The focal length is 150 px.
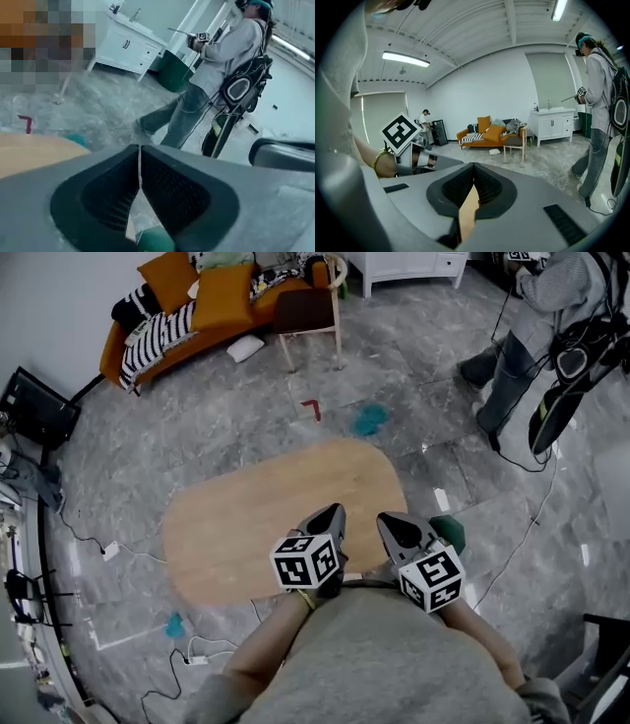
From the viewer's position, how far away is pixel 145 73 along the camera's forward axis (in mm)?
2958

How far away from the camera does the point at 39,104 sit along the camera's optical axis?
3.232 feet

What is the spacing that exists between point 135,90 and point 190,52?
238.5 cm

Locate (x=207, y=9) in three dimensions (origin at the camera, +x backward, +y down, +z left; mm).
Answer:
(-2784, -2550, -1274)

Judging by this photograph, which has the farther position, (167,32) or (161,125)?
(167,32)

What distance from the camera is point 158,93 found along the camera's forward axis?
2580 millimetres

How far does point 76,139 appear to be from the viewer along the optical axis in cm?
105.2

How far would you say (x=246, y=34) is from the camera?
2.675 ft

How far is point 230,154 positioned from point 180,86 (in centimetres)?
155.4

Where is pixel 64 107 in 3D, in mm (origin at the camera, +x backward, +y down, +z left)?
(-1149, -113, 765)

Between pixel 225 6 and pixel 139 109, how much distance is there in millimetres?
3551

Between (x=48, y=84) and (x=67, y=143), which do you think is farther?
(x=48, y=84)

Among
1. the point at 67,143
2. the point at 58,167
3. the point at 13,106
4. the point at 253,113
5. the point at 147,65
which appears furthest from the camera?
the point at 253,113

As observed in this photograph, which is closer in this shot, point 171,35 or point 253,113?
point 171,35

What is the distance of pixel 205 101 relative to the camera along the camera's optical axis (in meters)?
1.09

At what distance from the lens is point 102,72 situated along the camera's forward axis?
1926 millimetres

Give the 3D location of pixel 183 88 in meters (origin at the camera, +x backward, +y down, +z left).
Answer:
(-3.213, -0.762, -0.562)

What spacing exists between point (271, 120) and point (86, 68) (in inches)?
217.31

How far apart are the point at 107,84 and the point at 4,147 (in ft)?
5.25

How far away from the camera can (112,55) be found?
1752mm

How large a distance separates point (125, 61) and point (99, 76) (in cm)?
44.6

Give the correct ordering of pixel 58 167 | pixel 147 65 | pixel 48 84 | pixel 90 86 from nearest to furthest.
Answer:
1. pixel 58 167
2. pixel 48 84
3. pixel 90 86
4. pixel 147 65

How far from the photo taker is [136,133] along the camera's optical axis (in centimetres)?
152.8
